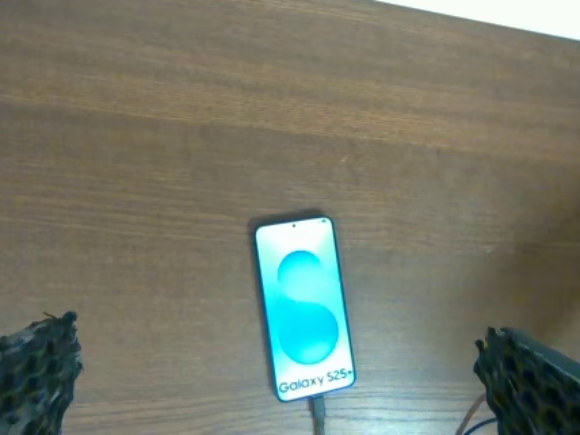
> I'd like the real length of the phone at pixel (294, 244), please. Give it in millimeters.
Estimated 154 mm.
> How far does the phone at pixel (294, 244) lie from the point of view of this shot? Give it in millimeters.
Close to 397 mm.
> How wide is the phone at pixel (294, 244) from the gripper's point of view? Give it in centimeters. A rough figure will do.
Probably around 7 cm.
